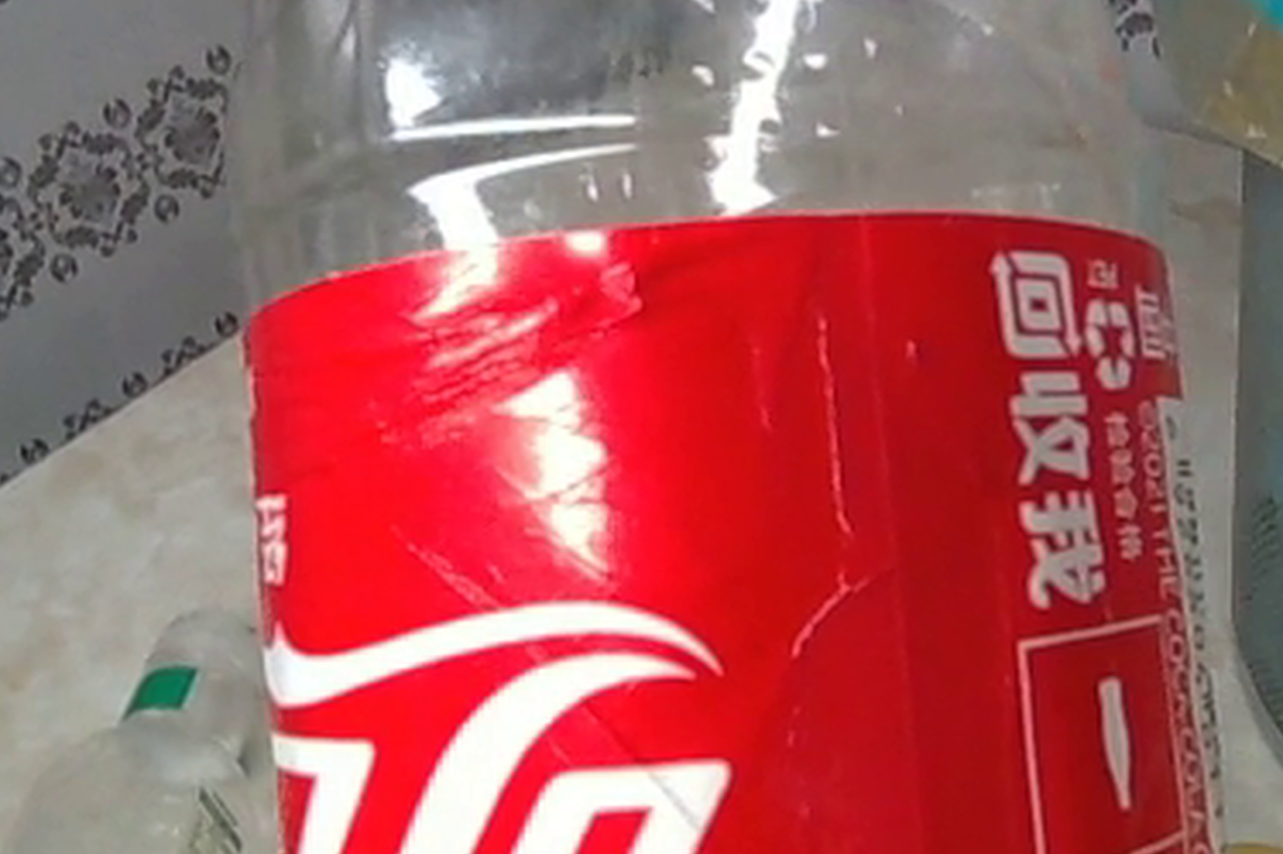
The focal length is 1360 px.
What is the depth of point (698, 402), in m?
0.064
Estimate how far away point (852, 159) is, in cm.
6.9
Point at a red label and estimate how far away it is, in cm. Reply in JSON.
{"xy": [746, 756], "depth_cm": 6.2}
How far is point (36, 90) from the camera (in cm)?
63.3
